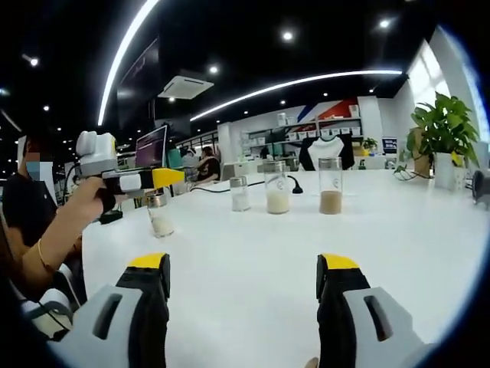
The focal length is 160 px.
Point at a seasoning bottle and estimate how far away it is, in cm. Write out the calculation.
Location: (274, 169)
Edge pixels: (265, 188), (288, 186)
Apparent size = sqrt((288 - 265)**2 + (188 - 186)**2) = 23 px
Real size ~ 5.2 cm
Depth = focal length * real size / apparent size = 160 * 5.2 / 23 = 36.2 cm
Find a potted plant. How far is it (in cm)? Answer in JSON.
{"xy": [370, 145], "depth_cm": 218.9}
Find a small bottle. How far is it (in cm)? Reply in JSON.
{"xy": [239, 188], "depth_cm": 41.5}
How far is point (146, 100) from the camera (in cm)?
63.0
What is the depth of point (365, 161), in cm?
210.8
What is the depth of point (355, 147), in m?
2.308
